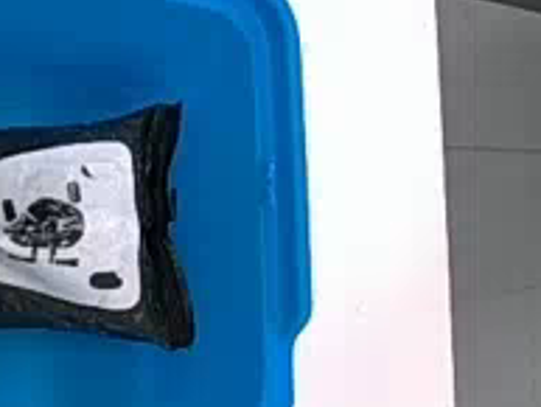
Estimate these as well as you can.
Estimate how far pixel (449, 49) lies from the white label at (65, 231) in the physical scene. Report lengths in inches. around 64.6 in
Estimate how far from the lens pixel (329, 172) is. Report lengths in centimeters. around 32.0 cm
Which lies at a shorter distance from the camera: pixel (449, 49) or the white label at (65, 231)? the white label at (65, 231)
